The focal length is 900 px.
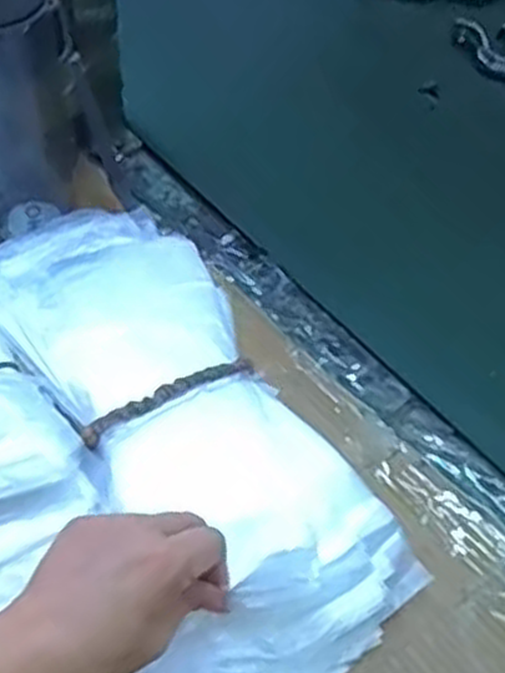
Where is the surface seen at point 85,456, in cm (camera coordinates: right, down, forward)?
(-10.4, 7.5, 55.0)

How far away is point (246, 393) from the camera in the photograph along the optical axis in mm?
560

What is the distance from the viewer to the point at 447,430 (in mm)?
616

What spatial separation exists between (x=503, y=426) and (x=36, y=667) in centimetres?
40.4

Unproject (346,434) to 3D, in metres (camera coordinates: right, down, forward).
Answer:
(0.061, 0.066, 0.607)

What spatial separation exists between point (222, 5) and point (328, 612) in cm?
63.4

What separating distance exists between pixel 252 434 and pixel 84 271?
17.3cm

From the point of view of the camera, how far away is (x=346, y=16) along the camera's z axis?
0.895m

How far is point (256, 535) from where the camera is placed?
0.516 meters

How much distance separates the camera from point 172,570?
0.420m

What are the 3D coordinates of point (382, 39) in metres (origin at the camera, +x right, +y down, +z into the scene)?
(0.118, -0.275, 0.871)

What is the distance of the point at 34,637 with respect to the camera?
405 millimetres

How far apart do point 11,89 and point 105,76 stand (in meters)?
0.098

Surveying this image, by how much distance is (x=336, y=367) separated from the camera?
642mm

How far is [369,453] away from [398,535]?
7.8 cm

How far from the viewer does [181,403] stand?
55.4 cm

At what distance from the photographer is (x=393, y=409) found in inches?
24.57

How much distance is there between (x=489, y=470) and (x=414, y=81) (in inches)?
15.29
